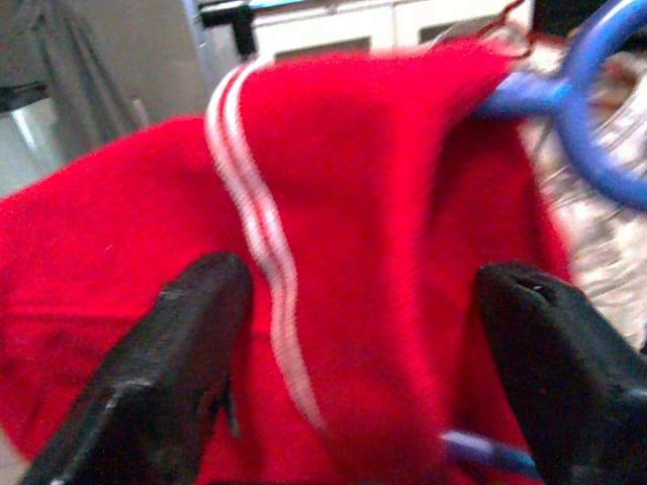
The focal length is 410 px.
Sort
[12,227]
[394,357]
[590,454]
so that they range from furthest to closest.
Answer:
[12,227], [394,357], [590,454]

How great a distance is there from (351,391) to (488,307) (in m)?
0.034

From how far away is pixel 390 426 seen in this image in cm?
8.5

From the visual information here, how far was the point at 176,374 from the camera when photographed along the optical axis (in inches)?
2.39

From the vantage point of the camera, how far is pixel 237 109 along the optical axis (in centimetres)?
8.9

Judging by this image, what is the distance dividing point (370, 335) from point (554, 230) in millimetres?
49

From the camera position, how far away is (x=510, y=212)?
3.80 inches

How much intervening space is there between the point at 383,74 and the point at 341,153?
17mm

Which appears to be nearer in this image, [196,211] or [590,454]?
[590,454]

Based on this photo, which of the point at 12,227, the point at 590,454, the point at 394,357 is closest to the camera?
the point at 590,454

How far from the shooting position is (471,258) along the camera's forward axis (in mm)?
99

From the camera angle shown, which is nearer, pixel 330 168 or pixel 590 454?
pixel 590 454

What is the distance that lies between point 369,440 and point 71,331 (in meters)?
0.076

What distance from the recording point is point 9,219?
0.104m

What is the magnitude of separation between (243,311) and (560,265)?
74 millimetres

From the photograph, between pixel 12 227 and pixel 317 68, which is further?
pixel 12 227

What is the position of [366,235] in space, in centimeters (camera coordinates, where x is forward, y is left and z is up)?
(8.3, -0.7, 0.1)

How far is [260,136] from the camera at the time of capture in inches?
3.40

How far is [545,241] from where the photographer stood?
0.096m

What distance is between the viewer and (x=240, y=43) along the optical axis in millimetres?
440

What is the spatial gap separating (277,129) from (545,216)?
0.063 meters

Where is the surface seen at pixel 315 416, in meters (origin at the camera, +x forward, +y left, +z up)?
(0.094, 0.003, -0.040)

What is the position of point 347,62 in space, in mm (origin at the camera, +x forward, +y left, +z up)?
(82, -3, 36)
